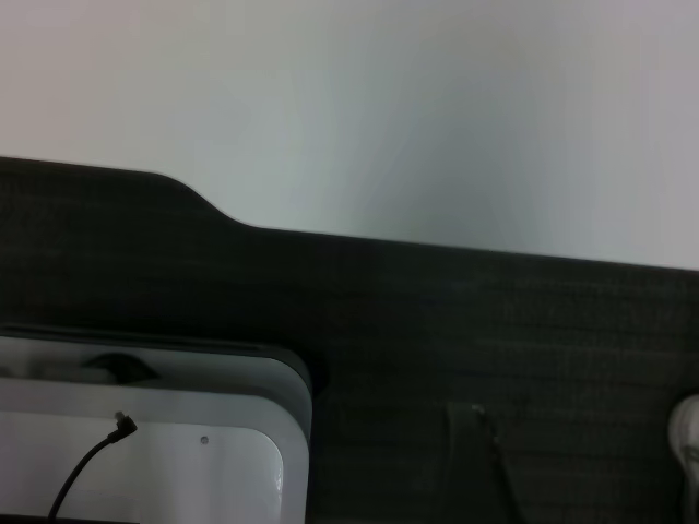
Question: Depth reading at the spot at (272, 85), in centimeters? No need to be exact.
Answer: 38 centimetres

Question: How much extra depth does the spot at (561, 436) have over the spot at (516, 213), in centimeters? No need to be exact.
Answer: 82 centimetres

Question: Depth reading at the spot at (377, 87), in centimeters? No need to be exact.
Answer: 39 centimetres

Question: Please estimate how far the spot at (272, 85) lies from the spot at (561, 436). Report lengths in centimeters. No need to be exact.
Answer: 102 centimetres

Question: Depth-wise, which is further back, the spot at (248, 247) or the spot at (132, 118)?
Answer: The spot at (248, 247)

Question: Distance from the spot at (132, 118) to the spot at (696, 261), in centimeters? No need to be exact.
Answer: 34 centimetres

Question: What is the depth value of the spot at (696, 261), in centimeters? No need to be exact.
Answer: 40 centimetres

